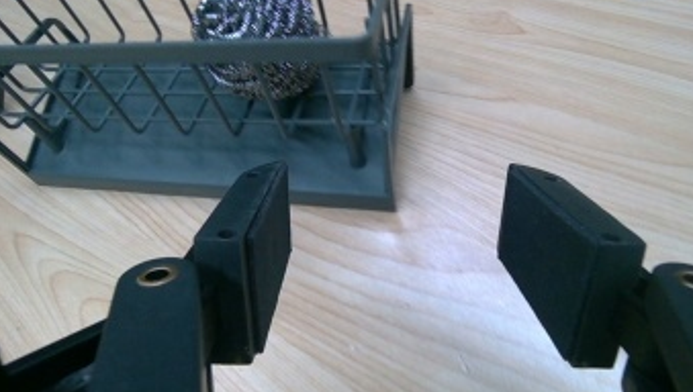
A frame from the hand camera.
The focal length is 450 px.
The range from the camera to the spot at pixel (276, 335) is 0.203 meters.
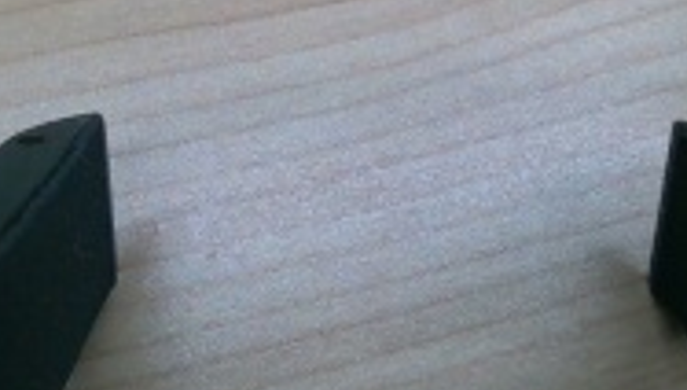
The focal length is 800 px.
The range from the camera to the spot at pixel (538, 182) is 0.116 meters.
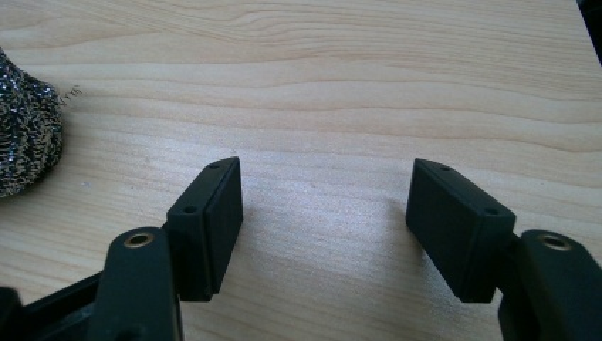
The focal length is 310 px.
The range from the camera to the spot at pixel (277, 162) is 0.121 meters.
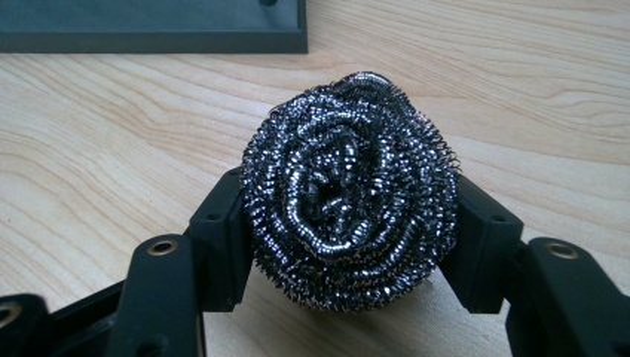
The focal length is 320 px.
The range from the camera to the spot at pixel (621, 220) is 0.118 meters.
